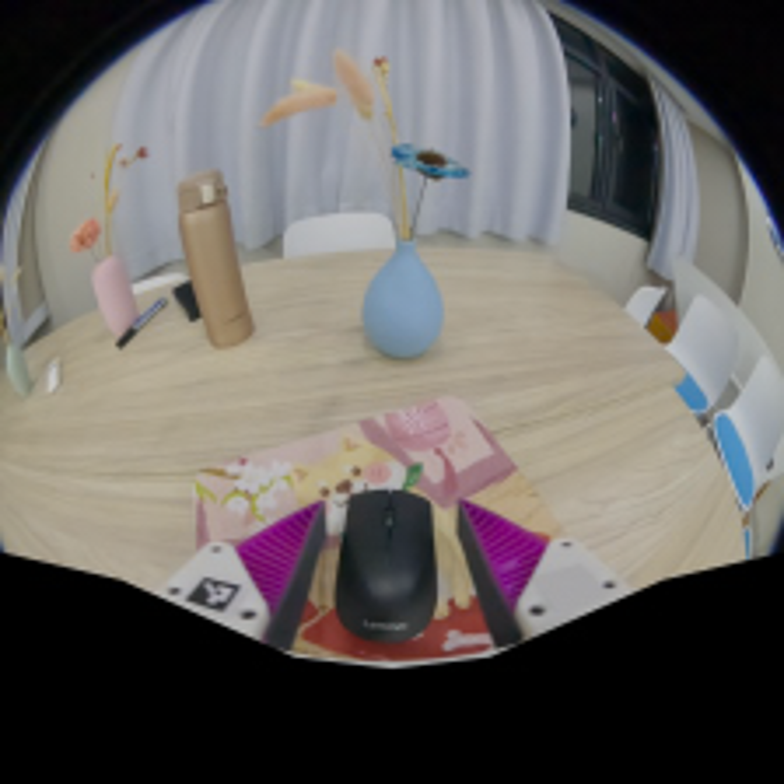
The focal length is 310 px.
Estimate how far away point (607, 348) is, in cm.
38.9
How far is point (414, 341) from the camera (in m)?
0.30
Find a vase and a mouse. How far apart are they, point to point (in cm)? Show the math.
Vase: at (404, 306), depth ≈ 27.7 cm
Mouse: at (386, 575), depth ≈ 14.0 cm
Gap in the image plane ≈ 17.6 cm
Depth gap = 27.7 - 14.0 = 13.7 cm
Straight-line distance = sqrt(gap in the image plane^2 + depth gap^2) = sqrt(17.6^2 + 13.7^2) = 22.3 cm
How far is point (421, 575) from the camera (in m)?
0.14
